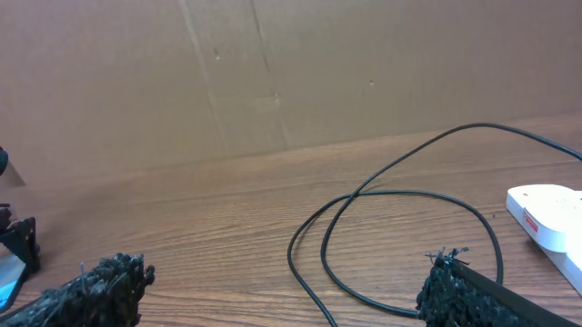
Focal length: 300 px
### Suppose you drive the end effector forward by 20 inches. Would you still come up short of the white adapter located at [544, 205]?
No.

### Is the white adapter located at [544, 205] found on the right side of the jaws from the camera's view?
Yes.

